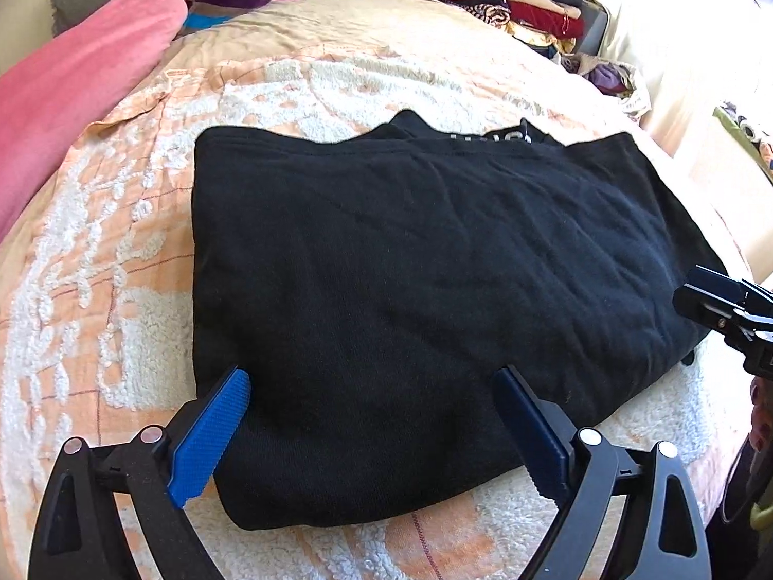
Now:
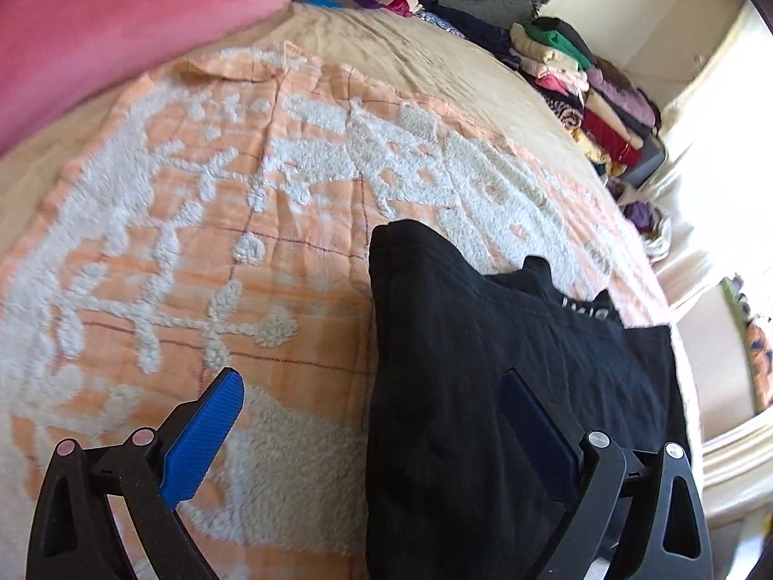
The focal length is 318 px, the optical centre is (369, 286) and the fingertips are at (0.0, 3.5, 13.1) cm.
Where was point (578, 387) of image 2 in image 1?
[469, 197]
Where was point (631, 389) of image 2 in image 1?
[584, 196]
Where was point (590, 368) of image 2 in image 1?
[495, 181]
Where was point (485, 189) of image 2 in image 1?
[356, 90]
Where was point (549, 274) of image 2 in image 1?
[420, 119]
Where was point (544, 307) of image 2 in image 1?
[407, 144]
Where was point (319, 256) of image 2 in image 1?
[187, 192]
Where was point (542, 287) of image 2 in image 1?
[404, 129]
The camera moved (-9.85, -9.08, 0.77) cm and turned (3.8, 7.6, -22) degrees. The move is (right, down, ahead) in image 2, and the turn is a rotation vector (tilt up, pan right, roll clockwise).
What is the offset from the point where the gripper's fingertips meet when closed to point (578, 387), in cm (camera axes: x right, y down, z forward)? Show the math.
In image 1: (469, 197)
Lens distortion: too large to triangulate
Depth by eye: about 17.8 cm
Right of the camera: about 14.6 cm
Down from the camera: about 7.1 cm
Offset = (right, down, depth) - fingertips = (14.6, 7.1, 17.8) - (0.0, 3.5, 13.1) = (14.6, 3.6, 4.7) cm
Between the fingers? no
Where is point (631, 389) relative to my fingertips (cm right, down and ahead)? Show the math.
In image 1: (584, 196)
Lens distortion: too large to triangulate
Depth by eye: about 20.8 cm
Right of the camera: about 24.5 cm
Down from the camera: about 9.7 cm
Offset = (right, down, depth) - fingertips = (24.5, 9.7, 20.8) - (0.0, 3.5, 13.1) = (24.5, 6.2, 7.7) cm
Between the fingers? no
